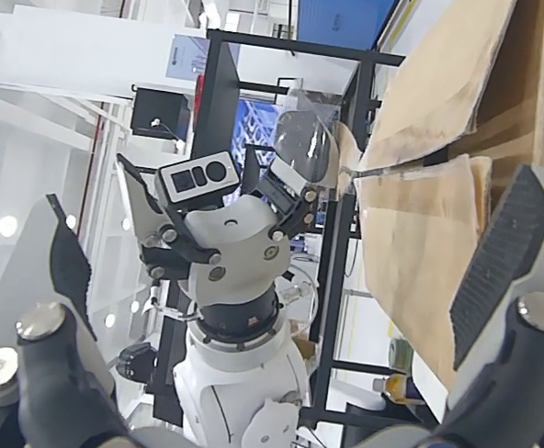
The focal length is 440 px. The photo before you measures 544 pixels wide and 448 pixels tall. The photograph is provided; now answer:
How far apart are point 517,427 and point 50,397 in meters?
0.068

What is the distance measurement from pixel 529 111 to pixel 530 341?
0.466ft

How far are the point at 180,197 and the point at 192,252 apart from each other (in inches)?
2.60

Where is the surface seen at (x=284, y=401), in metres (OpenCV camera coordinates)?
(0.010, 0.141, 0.386)

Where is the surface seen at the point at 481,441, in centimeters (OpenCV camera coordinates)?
(2.9, 3.0, 6.4)

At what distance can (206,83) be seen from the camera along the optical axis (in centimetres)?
94.6

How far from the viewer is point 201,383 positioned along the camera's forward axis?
35.8cm

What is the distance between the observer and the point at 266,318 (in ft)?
1.100

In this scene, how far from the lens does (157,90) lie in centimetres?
420.5

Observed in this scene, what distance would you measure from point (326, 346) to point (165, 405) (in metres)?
0.347

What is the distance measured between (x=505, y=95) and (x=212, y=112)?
83.0 cm

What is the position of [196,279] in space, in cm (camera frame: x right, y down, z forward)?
(-4.6, 3.4, 28.8)

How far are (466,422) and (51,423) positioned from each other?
59 millimetres

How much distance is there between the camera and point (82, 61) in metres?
4.249

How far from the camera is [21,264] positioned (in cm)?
9.8

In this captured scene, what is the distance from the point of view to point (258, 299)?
0.321m

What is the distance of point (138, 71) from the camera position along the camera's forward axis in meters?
4.193

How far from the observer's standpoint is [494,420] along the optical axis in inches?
2.56
